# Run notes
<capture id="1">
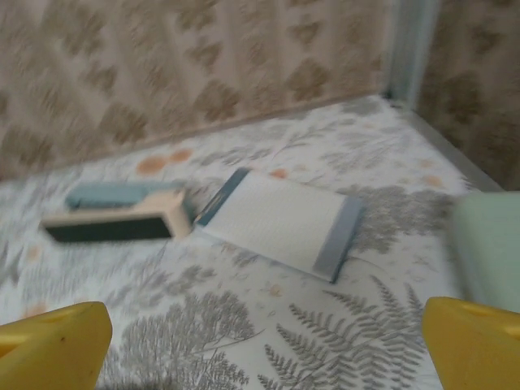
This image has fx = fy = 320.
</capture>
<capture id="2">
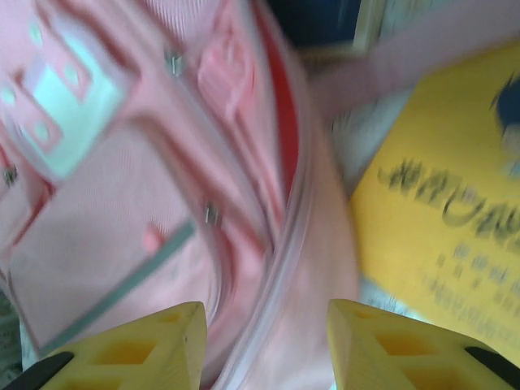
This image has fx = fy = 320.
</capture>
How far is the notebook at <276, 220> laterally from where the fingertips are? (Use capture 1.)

right: 1.4 centimeters

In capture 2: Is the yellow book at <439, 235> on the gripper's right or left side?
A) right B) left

A) right

